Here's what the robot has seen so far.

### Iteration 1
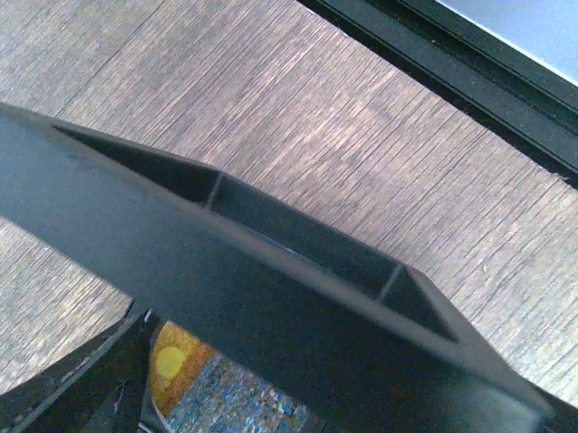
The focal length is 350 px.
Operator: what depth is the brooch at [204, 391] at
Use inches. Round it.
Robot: about 4 inches
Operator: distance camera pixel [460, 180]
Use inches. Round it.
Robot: about 4 inches
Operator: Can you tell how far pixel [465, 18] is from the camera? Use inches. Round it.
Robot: about 6 inches

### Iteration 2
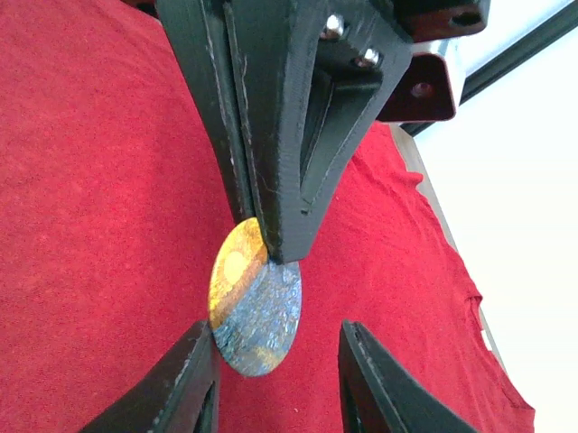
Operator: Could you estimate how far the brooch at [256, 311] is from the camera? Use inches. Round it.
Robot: about 4 inches
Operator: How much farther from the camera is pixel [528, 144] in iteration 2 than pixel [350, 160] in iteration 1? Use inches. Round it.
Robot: 20 inches
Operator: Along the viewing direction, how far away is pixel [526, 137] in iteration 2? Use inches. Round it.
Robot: about 24 inches

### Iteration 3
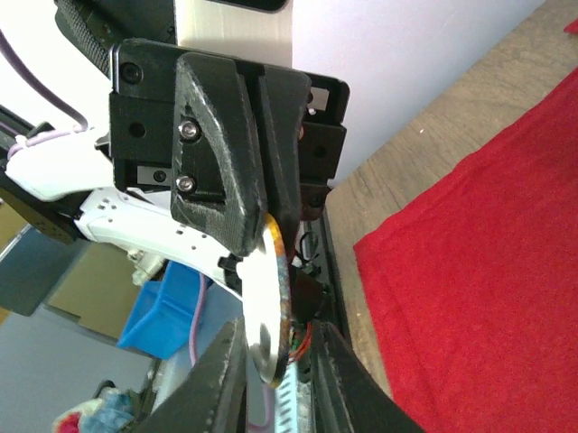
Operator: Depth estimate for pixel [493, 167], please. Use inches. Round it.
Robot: about 15 inches
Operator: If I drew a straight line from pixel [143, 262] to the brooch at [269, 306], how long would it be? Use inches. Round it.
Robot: about 55 inches

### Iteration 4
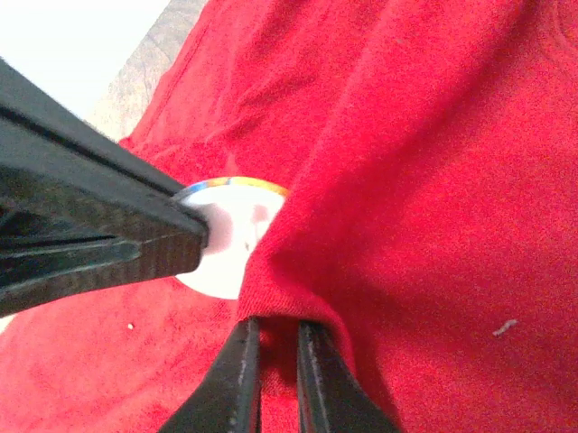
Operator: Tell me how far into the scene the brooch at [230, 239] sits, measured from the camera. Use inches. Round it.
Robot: about 4 inches
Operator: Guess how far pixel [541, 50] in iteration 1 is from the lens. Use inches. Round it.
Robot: about 6 inches

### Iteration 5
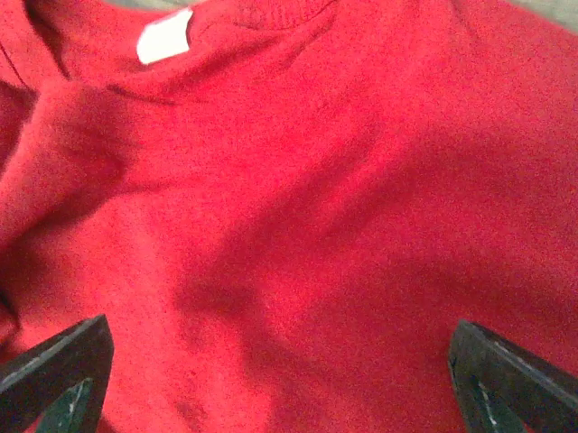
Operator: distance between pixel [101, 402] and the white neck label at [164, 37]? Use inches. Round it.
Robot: about 6 inches
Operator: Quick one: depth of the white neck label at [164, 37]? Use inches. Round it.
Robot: about 6 inches
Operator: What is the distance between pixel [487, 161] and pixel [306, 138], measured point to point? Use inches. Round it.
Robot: about 2 inches
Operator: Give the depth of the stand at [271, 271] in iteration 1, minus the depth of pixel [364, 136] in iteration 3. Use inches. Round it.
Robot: -25 inches
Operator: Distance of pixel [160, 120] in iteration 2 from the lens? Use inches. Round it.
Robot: about 10 inches
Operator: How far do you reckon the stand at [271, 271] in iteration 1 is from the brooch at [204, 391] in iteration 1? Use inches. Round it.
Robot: about 3 inches
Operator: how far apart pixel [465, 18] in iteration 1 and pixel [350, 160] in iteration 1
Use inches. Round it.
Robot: about 4 inches
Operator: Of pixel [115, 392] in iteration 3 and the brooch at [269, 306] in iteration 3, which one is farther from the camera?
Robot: pixel [115, 392] in iteration 3
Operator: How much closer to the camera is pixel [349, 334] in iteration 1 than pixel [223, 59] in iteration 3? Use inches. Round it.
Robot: 4 inches
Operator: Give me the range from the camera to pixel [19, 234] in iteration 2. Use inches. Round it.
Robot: about 6 inches
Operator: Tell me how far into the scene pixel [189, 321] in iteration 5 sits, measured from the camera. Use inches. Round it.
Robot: about 5 inches
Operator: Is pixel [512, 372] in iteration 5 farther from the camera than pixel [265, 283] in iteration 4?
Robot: nope
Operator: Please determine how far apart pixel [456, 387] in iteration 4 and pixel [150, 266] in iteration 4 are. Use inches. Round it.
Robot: about 3 inches
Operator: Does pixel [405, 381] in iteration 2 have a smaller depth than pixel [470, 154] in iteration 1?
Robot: yep
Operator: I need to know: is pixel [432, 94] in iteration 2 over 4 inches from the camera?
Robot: yep
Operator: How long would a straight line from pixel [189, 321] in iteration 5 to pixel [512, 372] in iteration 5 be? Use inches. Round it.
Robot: about 4 inches
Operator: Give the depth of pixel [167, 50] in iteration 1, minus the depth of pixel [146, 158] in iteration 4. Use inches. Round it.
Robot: -5 inches
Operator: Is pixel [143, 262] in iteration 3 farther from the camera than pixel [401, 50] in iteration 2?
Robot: yep
